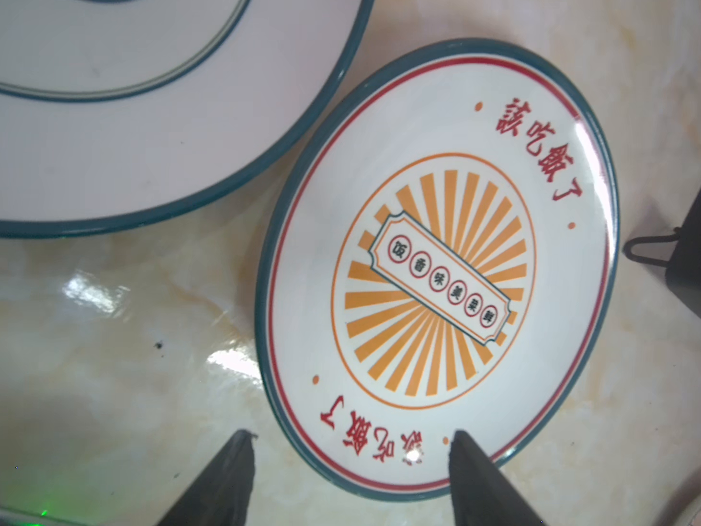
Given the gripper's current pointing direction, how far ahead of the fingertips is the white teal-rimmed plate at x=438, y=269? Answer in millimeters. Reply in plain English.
Around 84 millimeters forward.
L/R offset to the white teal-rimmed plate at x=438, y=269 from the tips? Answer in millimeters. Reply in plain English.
Approximately 47 millimeters to the right.
